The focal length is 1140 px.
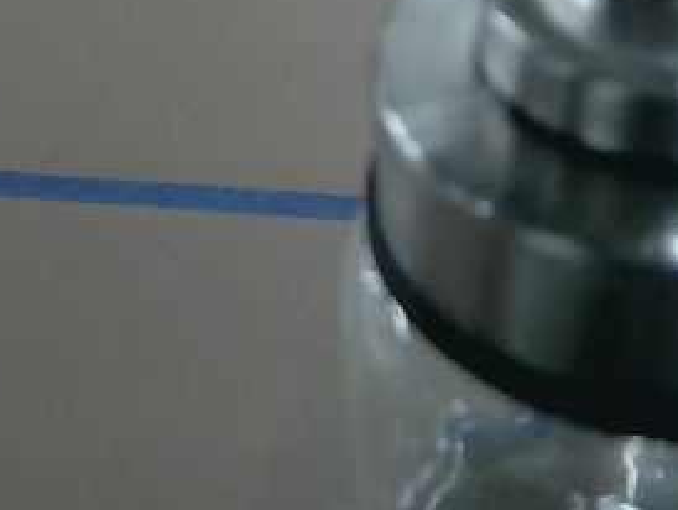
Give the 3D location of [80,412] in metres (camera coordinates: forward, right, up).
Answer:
(0.278, -0.060, -0.036)

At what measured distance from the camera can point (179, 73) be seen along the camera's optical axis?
0.371 m

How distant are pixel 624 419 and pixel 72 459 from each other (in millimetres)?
203

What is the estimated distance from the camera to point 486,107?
0.086 metres

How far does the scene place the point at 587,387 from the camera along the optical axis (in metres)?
0.084

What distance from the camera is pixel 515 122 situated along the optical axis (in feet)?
0.278

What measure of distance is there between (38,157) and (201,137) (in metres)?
0.048

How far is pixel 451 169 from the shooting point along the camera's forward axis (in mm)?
83

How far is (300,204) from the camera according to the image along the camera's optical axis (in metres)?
0.325

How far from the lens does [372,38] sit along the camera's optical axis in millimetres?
379

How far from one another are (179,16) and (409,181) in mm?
323

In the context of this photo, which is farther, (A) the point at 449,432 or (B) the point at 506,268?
(A) the point at 449,432

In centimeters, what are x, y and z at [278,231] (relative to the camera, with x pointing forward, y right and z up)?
(31.6, -1.6, 0.7)

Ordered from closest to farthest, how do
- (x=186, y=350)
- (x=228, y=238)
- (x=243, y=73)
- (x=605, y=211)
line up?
1. (x=605, y=211)
2. (x=186, y=350)
3. (x=228, y=238)
4. (x=243, y=73)

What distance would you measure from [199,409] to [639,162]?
0.684 ft

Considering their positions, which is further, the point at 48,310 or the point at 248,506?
the point at 48,310

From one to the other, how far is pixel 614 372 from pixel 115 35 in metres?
0.330

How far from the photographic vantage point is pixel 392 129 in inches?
3.43

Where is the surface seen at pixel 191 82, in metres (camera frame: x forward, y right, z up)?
(0.367, -0.047, 0.055)

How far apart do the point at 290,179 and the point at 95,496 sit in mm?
109

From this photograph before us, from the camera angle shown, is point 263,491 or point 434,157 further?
point 263,491

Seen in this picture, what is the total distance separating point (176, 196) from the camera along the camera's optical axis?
330 millimetres

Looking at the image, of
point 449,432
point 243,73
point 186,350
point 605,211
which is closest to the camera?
point 605,211
